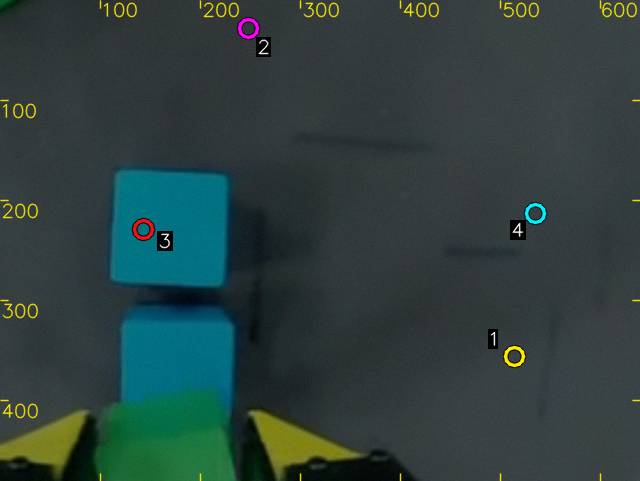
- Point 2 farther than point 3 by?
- 3.8 centimeters.
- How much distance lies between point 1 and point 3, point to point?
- 15.3 centimeters.
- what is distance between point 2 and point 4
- 13.3 centimeters.
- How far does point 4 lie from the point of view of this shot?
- 18.8 centimeters.
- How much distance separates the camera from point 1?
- 18.6 centimeters.
